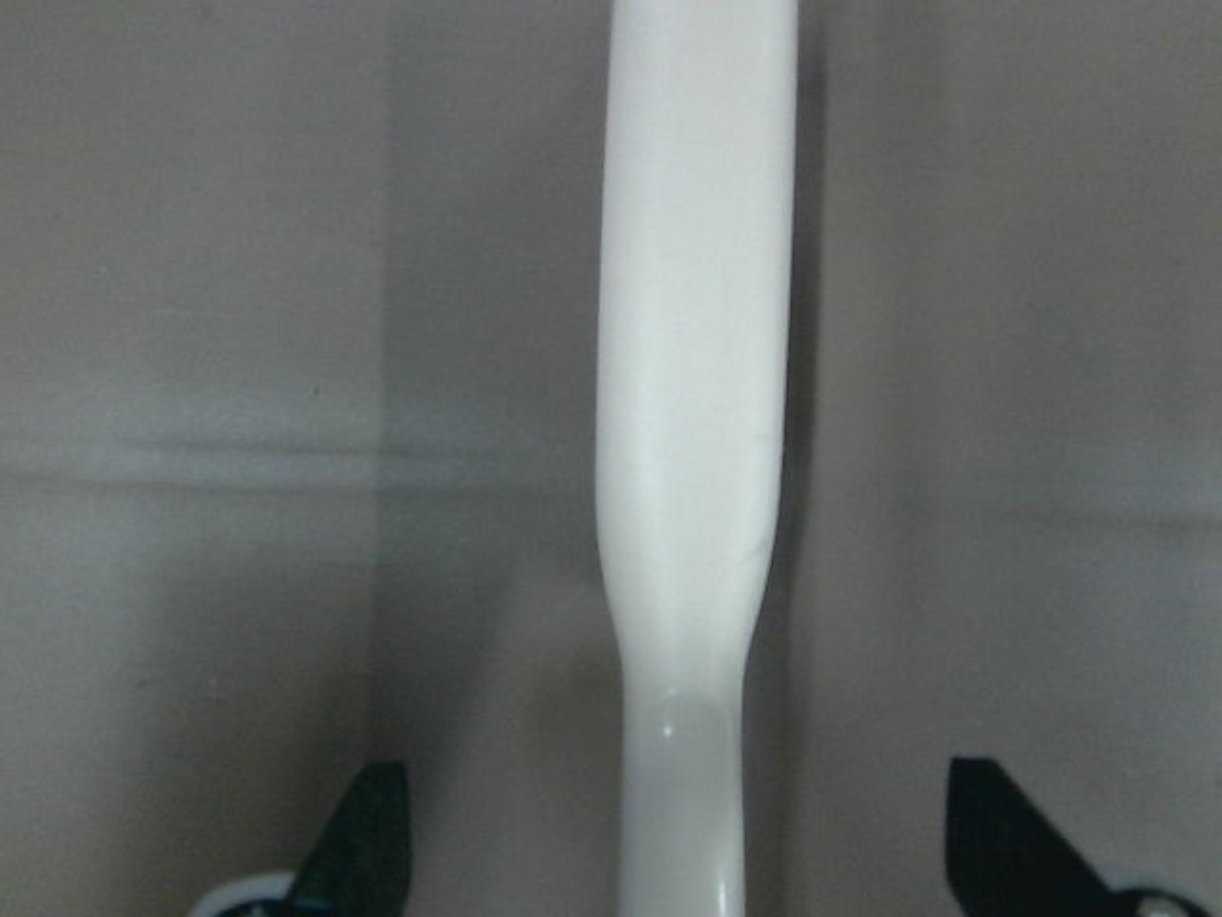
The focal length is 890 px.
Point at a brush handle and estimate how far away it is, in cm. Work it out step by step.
Pixel: (697, 186)
Edge pixels: (598, 454), (780, 460)
Size in pixels = √((780 − 598)² + (460 − 454)²) = 182 px
Real size ≈ 3.7 cm
Depth = focal length × real size ÷ size in pixels = 890 × 3.7 ÷ 182 = 18.1 cm
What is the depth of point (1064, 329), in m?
0.24
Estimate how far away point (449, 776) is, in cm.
22.9
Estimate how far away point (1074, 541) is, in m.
0.24
